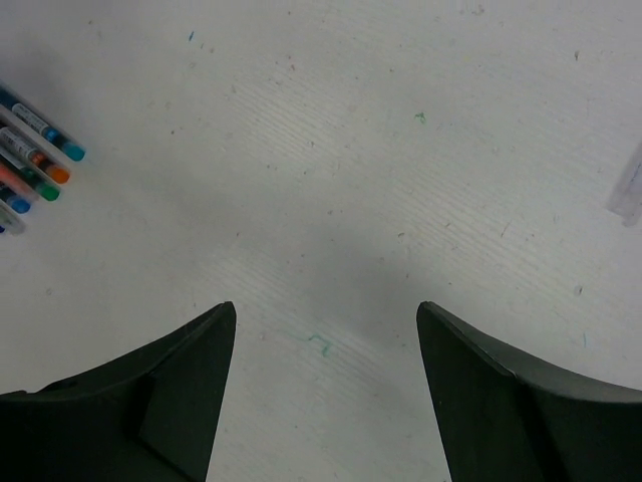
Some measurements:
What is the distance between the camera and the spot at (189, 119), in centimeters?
25.7

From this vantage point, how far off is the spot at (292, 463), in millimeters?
244

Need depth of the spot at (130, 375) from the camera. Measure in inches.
3.2

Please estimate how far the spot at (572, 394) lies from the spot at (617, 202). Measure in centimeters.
19.3

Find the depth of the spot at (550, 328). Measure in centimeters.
21.7

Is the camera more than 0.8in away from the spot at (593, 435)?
Yes.

